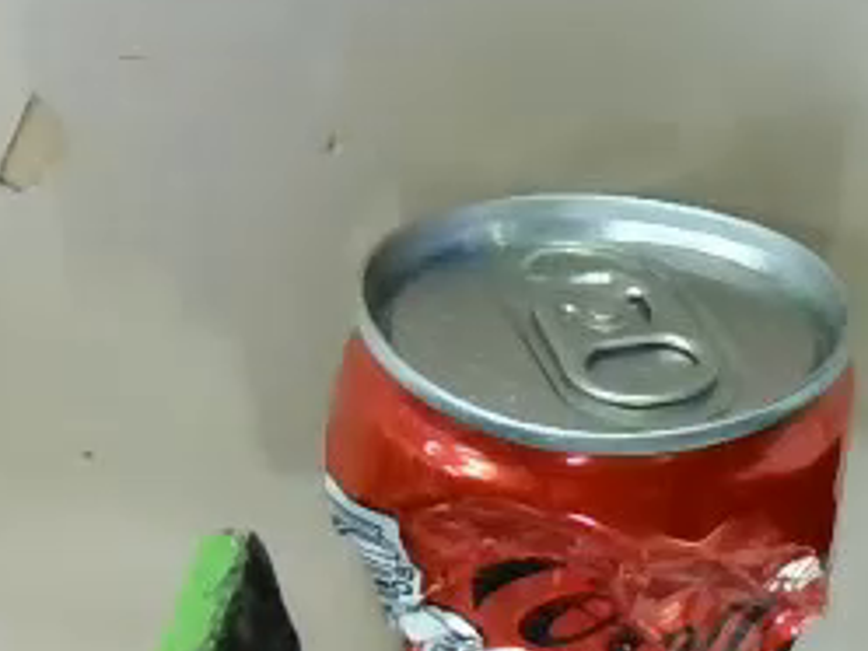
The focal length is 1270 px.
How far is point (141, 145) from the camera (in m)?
0.142
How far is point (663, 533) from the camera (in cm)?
11.2
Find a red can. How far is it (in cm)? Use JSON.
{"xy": [586, 593], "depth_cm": 11.8}
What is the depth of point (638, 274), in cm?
12.7
